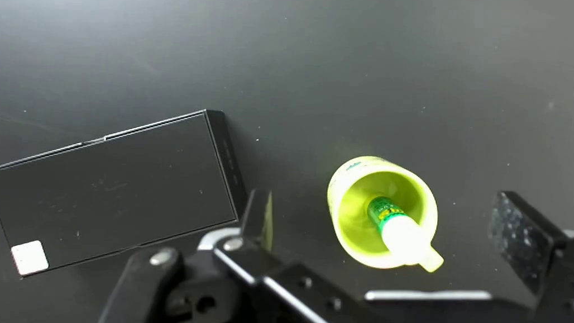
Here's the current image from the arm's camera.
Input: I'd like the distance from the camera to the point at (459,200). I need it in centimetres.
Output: 42.8
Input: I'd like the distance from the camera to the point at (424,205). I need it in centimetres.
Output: 34.4
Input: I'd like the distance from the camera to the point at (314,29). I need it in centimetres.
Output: 41.3
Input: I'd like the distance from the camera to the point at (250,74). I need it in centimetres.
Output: 42.0
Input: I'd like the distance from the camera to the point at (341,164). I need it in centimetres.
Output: 42.8
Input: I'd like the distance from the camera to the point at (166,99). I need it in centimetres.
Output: 42.5
